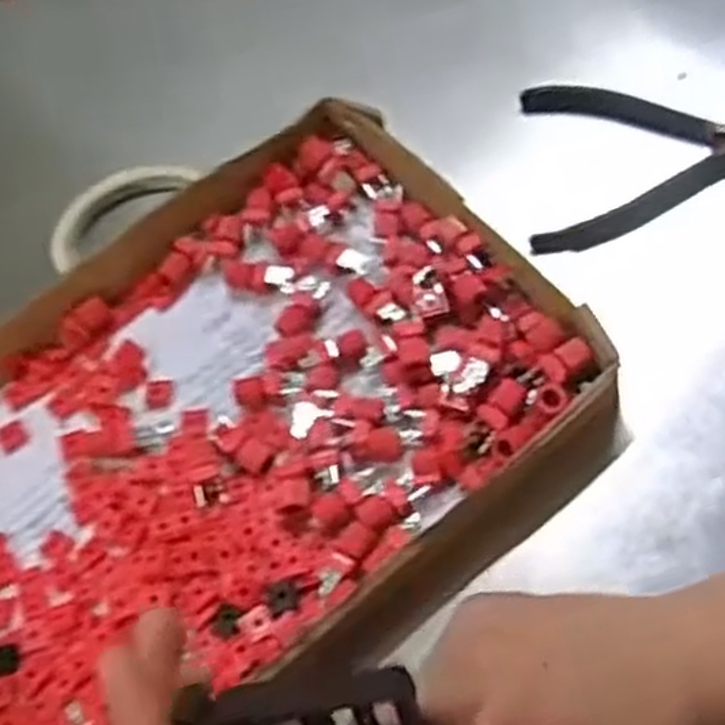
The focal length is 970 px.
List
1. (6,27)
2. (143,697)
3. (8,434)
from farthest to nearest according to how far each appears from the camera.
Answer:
(6,27), (8,434), (143,697)

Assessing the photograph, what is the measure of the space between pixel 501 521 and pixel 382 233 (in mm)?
166

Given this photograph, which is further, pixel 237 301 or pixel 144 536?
pixel 237 301

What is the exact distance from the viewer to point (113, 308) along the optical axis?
1.684ft

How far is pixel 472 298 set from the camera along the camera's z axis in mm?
451

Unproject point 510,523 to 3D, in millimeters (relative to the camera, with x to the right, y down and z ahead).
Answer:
(65, 70, 420)

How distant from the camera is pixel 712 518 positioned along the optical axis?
407mm

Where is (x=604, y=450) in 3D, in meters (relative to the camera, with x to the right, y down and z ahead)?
(0.108, 0.039, 0.423)

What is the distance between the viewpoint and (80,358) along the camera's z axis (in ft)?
1.67

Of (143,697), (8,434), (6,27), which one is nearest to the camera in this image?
(143,697)

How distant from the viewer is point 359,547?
0.42 meters

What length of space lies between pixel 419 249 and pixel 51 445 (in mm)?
206

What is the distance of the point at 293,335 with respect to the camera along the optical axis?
488 millimetres

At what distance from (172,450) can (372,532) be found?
0.372ft

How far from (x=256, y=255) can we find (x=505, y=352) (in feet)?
0.49

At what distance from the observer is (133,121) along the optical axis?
897 mm

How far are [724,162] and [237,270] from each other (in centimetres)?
25.3

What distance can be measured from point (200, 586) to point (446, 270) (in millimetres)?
186

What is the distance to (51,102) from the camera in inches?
34.23

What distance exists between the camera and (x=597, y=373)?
1.376 ft

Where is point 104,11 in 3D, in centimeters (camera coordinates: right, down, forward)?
(-21.9, -30.1, 86.4)

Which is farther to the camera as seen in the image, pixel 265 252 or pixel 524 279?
pixel 265 252

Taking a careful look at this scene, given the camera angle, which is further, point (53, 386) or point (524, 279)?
point (53, 386)
